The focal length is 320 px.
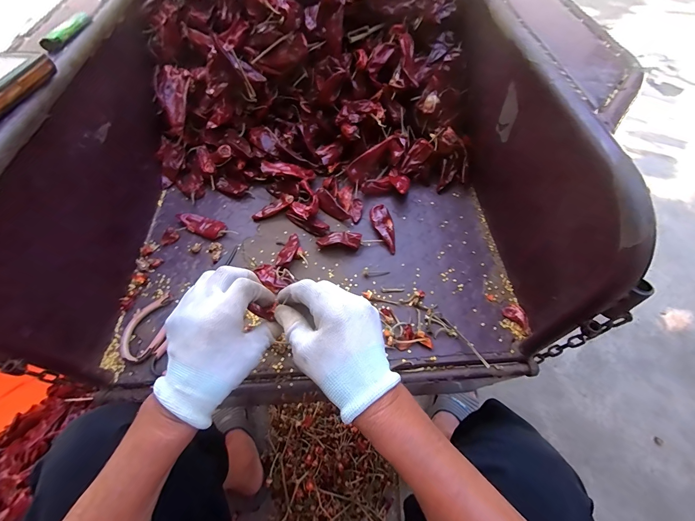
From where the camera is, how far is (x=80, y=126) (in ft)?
1.299

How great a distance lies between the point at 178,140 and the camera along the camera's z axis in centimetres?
55.2

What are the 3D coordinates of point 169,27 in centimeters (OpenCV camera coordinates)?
(-28.3, -36.9, 50.0)

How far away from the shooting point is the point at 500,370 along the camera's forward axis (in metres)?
0.379

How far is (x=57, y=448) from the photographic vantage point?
0.304 metres

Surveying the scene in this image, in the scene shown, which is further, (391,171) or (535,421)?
(535,421)

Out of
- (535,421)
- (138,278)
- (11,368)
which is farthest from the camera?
(535,421)

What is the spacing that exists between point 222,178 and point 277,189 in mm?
107

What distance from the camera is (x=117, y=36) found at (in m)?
0.542

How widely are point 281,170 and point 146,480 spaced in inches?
16.33

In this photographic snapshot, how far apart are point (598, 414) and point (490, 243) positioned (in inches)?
22.89

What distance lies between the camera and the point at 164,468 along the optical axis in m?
0.261

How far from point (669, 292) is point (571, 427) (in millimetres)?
481

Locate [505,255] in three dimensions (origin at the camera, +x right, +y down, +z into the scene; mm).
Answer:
(227, -8, 454)

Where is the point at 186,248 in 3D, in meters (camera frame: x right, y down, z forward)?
(-0.251, -0.019, 0.492)

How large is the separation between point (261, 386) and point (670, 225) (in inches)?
48.80

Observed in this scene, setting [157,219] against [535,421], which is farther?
[535,421]

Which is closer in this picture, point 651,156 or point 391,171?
point 391,171

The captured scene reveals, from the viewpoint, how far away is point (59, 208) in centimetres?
35.4

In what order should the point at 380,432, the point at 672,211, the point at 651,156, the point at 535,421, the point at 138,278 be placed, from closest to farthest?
1. the point at 380,432
2. the point at 138,278
3. the point at 535,421
4. the point at 672,211
5. the point at 651,156

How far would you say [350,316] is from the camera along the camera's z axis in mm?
269

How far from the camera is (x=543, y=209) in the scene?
1.191 feet

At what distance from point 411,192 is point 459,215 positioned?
0.088 meters
